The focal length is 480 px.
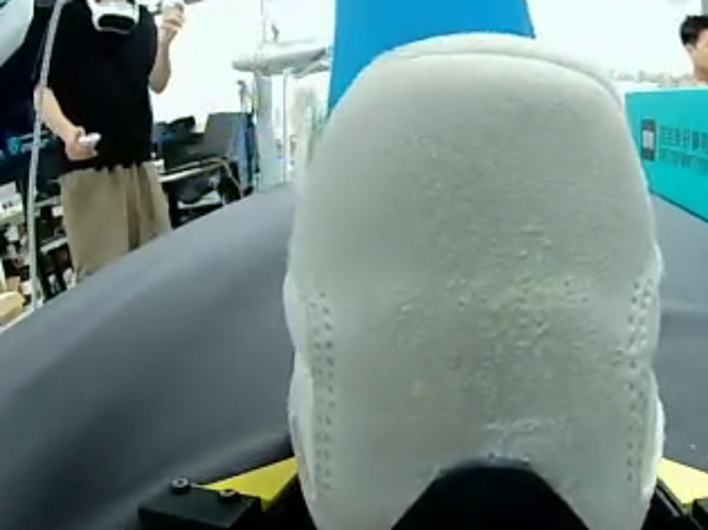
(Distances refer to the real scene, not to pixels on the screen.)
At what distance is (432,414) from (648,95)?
0.62 meters

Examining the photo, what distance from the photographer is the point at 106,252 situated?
138.8cm

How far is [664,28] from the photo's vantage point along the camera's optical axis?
353.8 cm

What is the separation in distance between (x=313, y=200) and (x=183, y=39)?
18.609ft

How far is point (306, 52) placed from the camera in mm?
1817

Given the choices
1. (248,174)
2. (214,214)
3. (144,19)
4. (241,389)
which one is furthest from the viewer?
(248,174)

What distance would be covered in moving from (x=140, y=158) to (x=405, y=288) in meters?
1.67

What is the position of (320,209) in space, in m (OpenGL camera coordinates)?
(-0.005, 0.008, -0.073)

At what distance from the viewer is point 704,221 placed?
375 mm

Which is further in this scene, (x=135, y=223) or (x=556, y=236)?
(x=135, y=223)

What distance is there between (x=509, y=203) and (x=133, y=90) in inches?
64.62

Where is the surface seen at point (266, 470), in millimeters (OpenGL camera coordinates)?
(-22, -46, -101)

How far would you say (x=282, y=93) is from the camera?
6.810 ft

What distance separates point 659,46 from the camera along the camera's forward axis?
141.15 inches

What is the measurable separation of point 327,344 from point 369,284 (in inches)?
0.47

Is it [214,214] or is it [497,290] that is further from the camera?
[214,214]

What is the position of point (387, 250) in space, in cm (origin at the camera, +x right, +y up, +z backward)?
(0.5, 0.2, -6.7)

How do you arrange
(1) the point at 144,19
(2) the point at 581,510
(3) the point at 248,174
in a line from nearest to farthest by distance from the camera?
(2) the point at 581,510 < (1) the point at 144,19 < (3) the point at 248,174

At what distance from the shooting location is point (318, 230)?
73 mm

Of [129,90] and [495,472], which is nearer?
[495,472]

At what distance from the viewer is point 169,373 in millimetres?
236

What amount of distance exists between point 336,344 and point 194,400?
165mm

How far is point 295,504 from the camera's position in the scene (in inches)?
3.53
